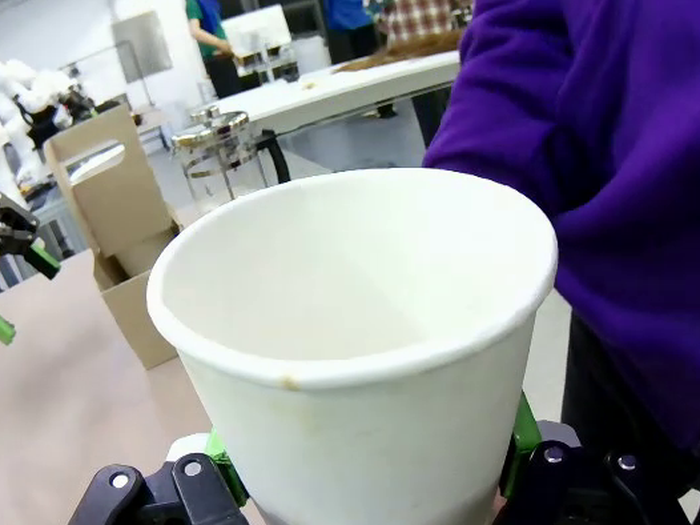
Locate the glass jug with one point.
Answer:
(218, 147)

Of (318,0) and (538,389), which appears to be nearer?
(538,389)

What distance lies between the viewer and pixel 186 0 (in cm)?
361.1

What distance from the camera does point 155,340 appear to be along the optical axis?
41.6cm

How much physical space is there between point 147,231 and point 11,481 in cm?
28.2

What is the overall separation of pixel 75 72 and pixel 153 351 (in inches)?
237.57

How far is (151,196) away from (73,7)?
6055mm

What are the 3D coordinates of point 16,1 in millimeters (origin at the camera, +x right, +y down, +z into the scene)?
(-4029, -3168, 4277)

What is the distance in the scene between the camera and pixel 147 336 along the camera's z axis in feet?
1.350

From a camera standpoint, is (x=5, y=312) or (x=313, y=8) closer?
(x=5, y=312)

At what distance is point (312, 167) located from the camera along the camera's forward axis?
11.502ft

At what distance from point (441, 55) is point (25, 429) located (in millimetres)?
1747

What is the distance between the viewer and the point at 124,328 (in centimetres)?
40.2

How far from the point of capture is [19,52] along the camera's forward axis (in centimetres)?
453.5

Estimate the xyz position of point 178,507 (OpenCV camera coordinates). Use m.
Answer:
(-0.035, 0.050, 0.087)

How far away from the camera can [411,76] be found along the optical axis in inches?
60.95

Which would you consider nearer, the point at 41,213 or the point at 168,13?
the point at 41,213

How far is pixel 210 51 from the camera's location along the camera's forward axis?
3.815 meters
